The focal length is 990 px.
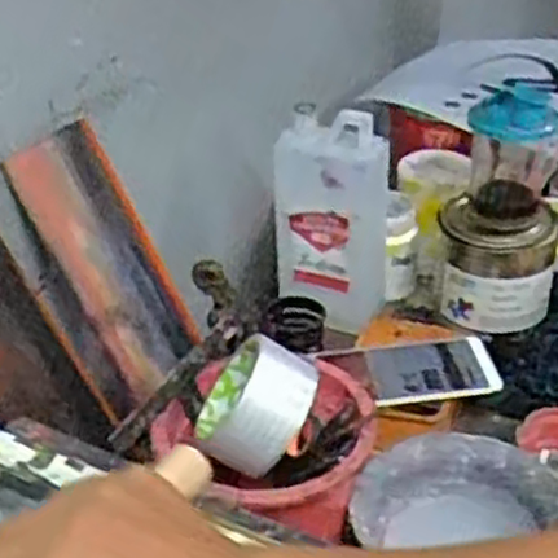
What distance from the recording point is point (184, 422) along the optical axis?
71.4 centimetres

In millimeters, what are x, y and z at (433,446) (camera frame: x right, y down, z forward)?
(118, 128, 750)

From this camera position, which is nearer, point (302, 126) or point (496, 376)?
point (496, 376)

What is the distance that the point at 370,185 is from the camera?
951 mm

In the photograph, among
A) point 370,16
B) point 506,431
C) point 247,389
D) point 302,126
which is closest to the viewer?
point 247,389

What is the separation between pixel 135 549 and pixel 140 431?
323 mm

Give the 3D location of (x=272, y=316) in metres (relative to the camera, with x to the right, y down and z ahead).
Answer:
(-0.006, 0.033, 0.868)

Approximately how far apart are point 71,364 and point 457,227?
350 mm

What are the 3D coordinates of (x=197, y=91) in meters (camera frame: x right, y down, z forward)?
(-0.074, -0.170, 0.920)

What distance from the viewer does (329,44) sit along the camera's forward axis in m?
1.345

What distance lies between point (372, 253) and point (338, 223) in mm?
54

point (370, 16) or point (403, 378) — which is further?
point (370, 16)

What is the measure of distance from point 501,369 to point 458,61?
499mm

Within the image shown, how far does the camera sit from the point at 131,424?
0.675 meters

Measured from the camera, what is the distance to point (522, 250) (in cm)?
86.2

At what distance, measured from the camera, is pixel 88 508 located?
0.364 m

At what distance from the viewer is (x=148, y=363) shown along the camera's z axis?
0.797 m

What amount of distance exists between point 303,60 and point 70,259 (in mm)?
708

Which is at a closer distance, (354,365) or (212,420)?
(212,420)

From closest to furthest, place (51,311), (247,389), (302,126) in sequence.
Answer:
1. (247,389)
2. (51,311)
3. (302,126)

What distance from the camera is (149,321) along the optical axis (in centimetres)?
81.0

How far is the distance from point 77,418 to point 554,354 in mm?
419

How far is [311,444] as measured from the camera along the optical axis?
0.677 metres
